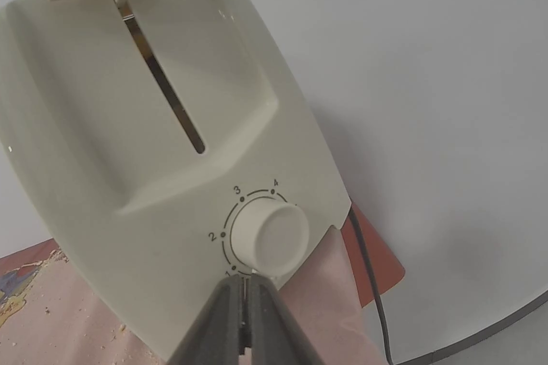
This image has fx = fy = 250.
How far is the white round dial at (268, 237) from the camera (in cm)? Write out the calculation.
Real span ≈ 2.7 cm
Edges: (254, 272), (283, 200)
Apparent span = √((283 - 254)² + (272 - 200)²) = 78 px
Depth = focal length · real span / apparent span = 250 · 2.7 / 78 = 8.7 cm
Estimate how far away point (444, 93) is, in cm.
24.1
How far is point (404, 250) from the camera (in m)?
0.311
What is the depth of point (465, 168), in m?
0.267
